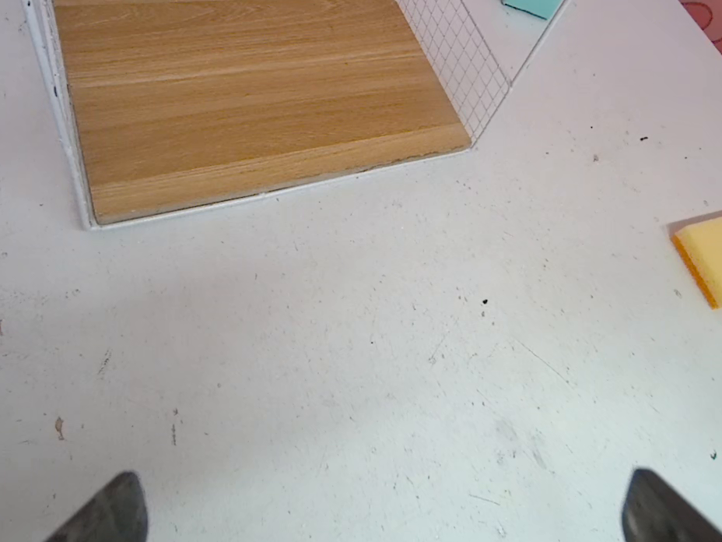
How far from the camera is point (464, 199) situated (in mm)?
424

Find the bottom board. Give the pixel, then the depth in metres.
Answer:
(247, 87), 0.393 metres

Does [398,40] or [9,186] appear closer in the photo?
[9,186]

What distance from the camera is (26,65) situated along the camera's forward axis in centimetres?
36.6

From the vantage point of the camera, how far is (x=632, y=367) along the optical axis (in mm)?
404

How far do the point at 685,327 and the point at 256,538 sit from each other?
0.367 meters

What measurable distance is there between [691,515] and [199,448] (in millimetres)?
267

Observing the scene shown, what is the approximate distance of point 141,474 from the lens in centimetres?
29.3

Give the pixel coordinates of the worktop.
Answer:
[278,395]

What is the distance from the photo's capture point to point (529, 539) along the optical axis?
333 millimetres

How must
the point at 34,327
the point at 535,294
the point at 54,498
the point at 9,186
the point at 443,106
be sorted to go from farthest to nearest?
the point at 443,106
the point at 535,294
the point at 9,186
the point at 34,327
the point at 54,498

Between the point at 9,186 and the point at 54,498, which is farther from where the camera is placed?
the point at 9,186

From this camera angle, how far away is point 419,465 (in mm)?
333

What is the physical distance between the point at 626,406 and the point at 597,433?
0.036 m

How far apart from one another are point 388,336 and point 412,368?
0.082ft

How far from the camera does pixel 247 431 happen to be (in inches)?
12.36

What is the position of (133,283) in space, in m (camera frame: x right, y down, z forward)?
(-0.138, 0.005, 0.328)

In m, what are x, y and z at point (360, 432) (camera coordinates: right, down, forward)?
(0.001, 0.089, 0.330)

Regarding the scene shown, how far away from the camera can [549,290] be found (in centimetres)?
41.1
